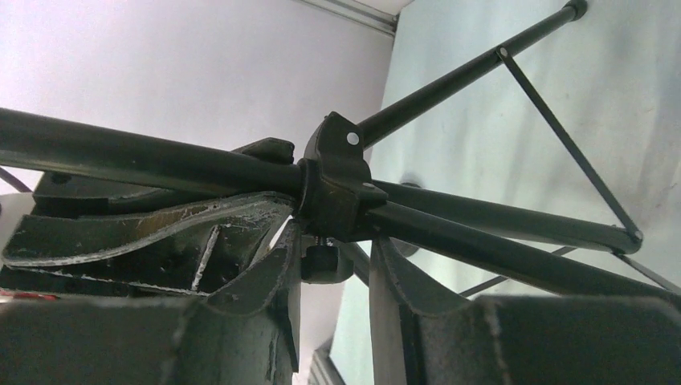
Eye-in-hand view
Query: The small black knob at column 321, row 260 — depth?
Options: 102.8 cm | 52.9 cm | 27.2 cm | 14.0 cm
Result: 14.0 cm
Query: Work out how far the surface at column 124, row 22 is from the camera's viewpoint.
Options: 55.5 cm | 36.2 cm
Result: 55.5 cm
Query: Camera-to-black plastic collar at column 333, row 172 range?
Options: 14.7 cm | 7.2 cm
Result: 14.7 cm
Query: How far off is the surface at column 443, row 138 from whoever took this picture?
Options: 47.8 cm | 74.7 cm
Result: 47.8 cm
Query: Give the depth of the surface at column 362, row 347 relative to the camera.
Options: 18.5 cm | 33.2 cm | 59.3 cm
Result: 59.3 cm
